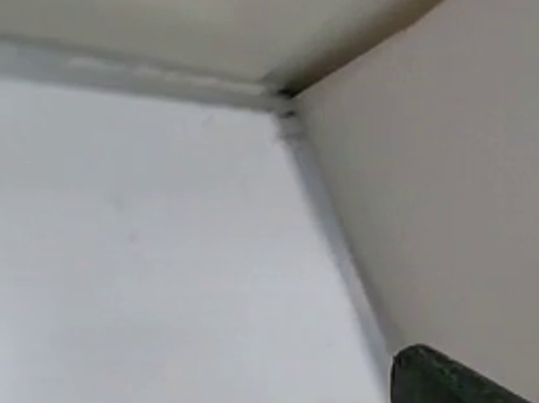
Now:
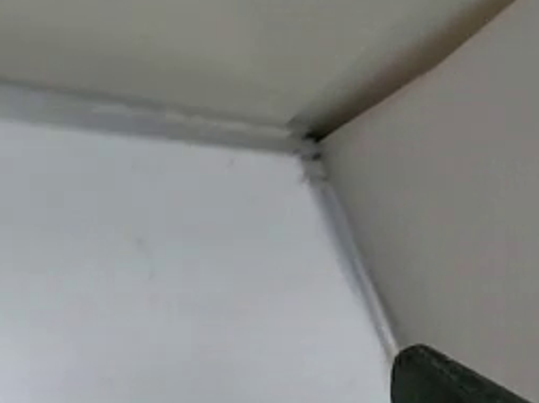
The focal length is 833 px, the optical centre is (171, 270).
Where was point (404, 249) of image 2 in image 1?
[378, 210]
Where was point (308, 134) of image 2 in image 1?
[282, 90]
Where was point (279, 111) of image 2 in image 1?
[253, 66]
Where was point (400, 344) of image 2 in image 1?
[372, 306]
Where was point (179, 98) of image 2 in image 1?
[155, 53]
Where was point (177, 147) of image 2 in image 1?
[154, 104]
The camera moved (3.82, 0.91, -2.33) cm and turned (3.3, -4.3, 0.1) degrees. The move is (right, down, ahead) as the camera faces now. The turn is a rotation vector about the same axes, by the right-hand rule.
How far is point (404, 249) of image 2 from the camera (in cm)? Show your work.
Same point in image 1: (378, 210)
Lens distortion: small
With the camera's turn undone = (378, 210) rotated by (-3.3, 4.3, -0.1) degrees = (445, 257)
Shift in x = 445 - 404 = 41 px
Pixels from centre = 445 - 171 = 274 px
Depth = (focal length * move right - pixels from centre * move ahead) / shift = (833 * 3.82 - 274 * (-2.33)) / 41 = (3182.06 - (-638.42)) / 41 = 3820.48 / 41 = 93.2 cm
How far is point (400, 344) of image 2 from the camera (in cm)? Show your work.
Same point in image 1: (372, 306)
Lens distortion: small
With the camera's turn undone = (372, 306) rotated by (-3.3, 4.3, -0.1) degrees = (441, 355)
Shift in x = 441 - 400 = 41 px
Pixels from centre = 441 - 171 = 270 px
Depth = (focal length * move right - pixels from centre * move ahead) / shift = (833 * 3.82 - 270 * (-2.33)) / 41 = (3182.06 - (-629.1)) / 41 = 3811.16 / 41 = 93.0 cm
